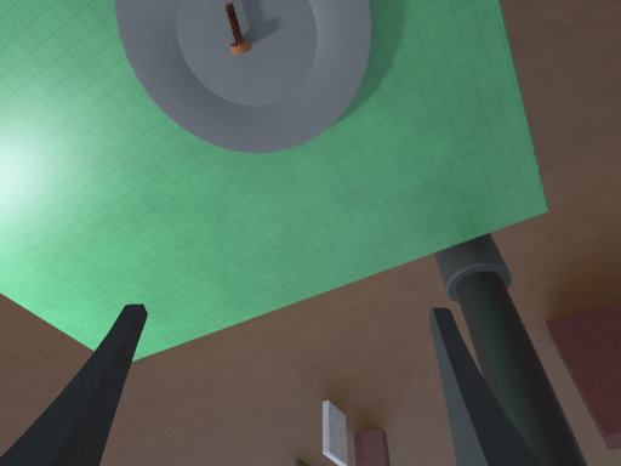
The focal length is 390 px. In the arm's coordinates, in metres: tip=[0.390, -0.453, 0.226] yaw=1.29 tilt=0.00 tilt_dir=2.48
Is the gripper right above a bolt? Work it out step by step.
Bolt: at (237, 33)
Where the gripper would land: (310, 35)
Gap right in the picture ~ -0.065 m
Gap up in the picture ~ 0.005 m
Picture right, in the arm's axes = (cos(yaw), sin(yaw)) = (cos(1.29), sin(1.29)) = (0.277, 0.961)
Picture up, in the arm's axes = (-sin(yaw), cos(yaw)) = (-0.961, 0.277)
Move = gap right * picture right + gap up * picture up = -0.065 * (0.277, 0.961) + 0.005 * (-0.961, 0.277) = (-0.023, -0.061) m
Target = tip + move = (0.390, -0.453) + (-0.023, -0.061) = (0.367, -0.514) m
Distance to move = sqrt((-0.023)**2 + (-0.061)**2) = 0.065 m
Lined up (within 0.02 m)? 0.065 >= 0.02, so no
